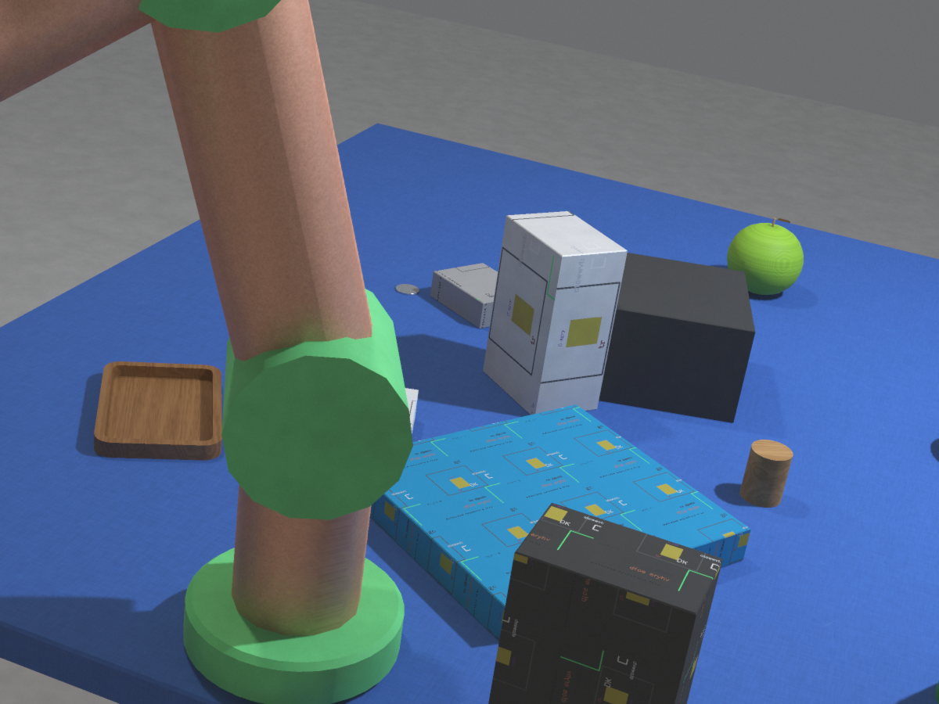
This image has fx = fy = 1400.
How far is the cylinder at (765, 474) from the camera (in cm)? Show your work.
Actual span ≈ 5.4 cm
Edge pixels: (758, 505), (774, 441)
Apparent span = √((774 − 758)² + (505 − 441)²) = 66 px
Distance from the camera = focal length × actual span ÷ apparent span = 1400 × 5.4 ÷ 66 = 114.5 cm
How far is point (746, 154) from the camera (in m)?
4.638
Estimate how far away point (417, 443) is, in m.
1.120
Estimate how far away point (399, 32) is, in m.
5.547
